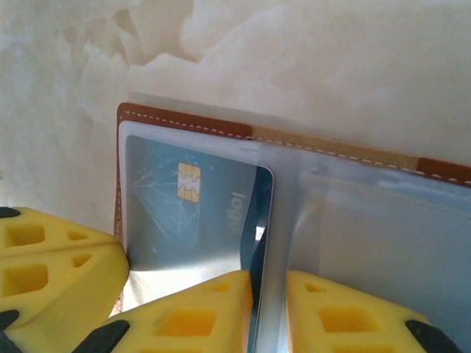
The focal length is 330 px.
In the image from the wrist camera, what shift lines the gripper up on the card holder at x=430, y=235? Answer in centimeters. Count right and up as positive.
(3.7, 2.4)
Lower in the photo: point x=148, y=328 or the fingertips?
point x=148, y=328
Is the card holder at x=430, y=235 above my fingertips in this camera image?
yes
